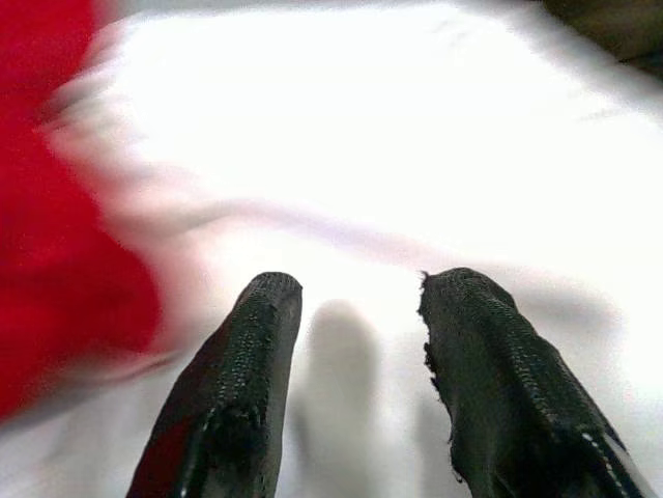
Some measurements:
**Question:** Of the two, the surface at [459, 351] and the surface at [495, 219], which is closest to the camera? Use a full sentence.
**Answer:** Weighing the surface at [459, 351] against the surface at [495, 219] for camera distance, the nearer is the surface at [459, 351].

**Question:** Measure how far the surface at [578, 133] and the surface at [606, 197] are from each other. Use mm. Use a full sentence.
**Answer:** Measured point to point, the surface at [578, 133] and the surface at [606, 197] are 48 mm apart.

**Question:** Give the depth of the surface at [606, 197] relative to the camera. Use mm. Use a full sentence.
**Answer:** From the look of it, the surface at [606, 197] is 175 mm from the camera.

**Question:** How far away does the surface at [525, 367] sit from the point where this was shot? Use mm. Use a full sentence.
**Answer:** The range from the camera to the surface at [525, 367] is 64 mm.

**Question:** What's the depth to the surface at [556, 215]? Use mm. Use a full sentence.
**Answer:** The surface at [556, 215] lies at roughly 169 mm from the camera.

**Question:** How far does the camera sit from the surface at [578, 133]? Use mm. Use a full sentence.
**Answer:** The camera's distance to the surface at [578, 133] comes out to 207 mm.

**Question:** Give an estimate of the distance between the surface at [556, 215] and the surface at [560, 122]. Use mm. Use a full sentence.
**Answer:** In the real scene, the surface at [556, 215] and the surface at [560, 122] are separated by 72 mm, point to point.

